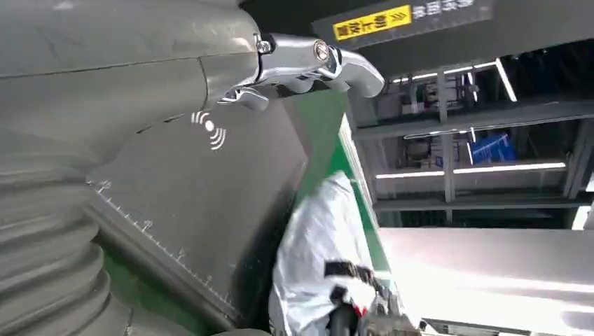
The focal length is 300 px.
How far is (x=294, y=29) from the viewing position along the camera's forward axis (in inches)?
15.33

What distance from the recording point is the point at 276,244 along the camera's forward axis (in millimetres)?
436

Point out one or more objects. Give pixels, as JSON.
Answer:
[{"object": "plate", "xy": [202, 190]}, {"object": "parcel", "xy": [321, 260]}]
